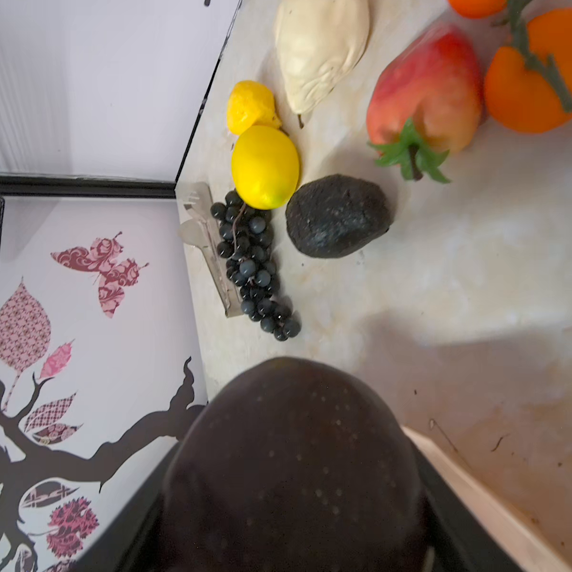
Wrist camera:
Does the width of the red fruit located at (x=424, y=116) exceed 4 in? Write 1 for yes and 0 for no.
0
